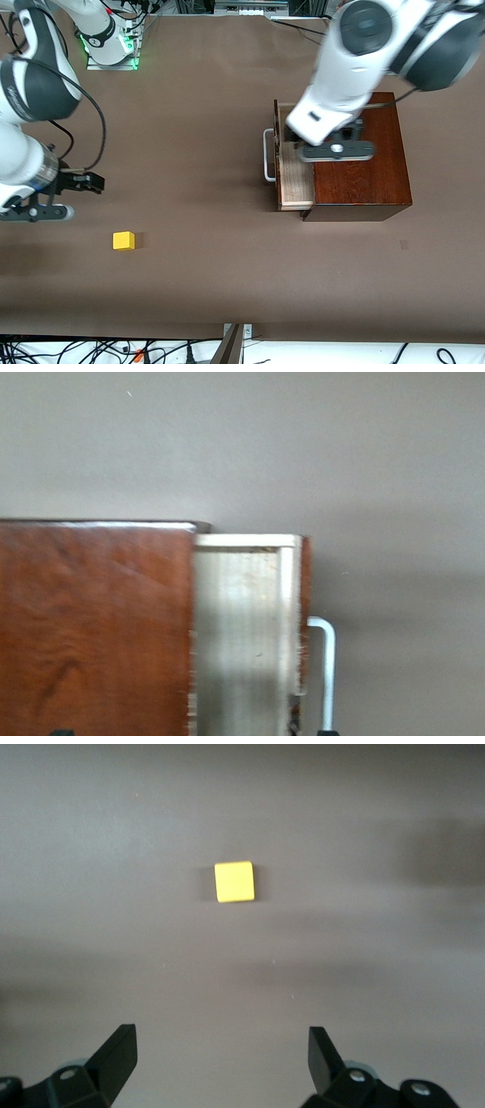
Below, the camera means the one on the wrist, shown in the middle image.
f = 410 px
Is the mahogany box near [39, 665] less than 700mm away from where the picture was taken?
yes
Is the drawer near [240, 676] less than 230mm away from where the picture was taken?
no
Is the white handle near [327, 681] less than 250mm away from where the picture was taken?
no
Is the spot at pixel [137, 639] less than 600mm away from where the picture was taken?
yes
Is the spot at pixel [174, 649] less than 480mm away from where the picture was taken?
yes
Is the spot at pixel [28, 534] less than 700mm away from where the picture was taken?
yes
